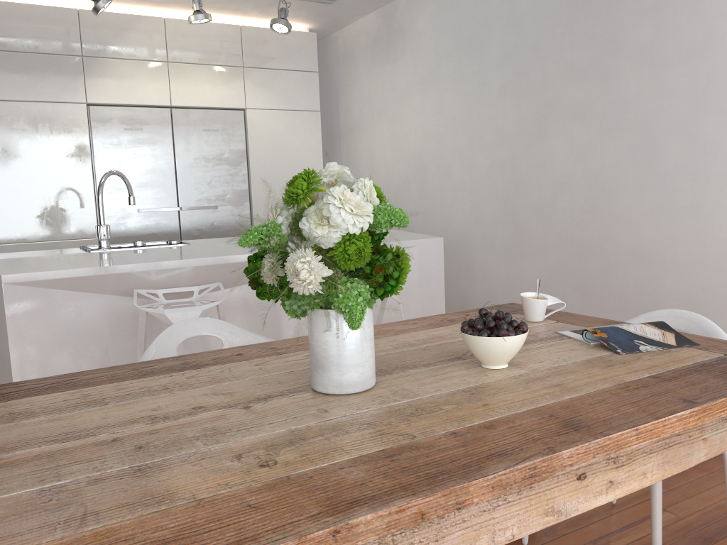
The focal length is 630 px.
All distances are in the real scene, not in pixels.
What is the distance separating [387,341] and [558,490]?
715 millimetres

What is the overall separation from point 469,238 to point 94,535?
11.5ft

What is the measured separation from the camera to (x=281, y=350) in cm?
160

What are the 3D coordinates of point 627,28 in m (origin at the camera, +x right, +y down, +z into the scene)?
(1.22, -1.13, 2.92)

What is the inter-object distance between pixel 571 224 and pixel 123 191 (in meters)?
3.03

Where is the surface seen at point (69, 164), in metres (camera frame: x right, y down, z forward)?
(-1.99, -0.73, 4.25)

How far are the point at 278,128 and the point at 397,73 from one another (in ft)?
3.44

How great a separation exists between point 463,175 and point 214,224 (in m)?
1.94

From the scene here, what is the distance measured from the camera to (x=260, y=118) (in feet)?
16.0

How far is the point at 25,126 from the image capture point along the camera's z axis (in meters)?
4.10

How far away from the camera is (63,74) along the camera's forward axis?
419 centimetres

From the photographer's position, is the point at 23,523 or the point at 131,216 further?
the point at 131,216

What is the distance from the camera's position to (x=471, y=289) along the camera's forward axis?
13.4ft

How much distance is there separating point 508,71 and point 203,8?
7.54 ft

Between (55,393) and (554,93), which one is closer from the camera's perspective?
(55,393)

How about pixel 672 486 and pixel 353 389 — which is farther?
pixel 672 486

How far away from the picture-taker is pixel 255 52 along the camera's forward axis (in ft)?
15.8

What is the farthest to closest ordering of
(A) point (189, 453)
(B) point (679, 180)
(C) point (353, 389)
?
(B) point (679, 180) > (C) point (353, 389) > (A) point (189, 453)

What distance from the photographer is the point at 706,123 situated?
264 cm

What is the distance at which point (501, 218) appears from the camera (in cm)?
378

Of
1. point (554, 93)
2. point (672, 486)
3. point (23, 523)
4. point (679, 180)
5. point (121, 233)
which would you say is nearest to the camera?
point (23, 523)

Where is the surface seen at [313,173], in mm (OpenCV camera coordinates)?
(-90, -178, 1133)

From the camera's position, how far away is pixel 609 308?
3159 millimetres
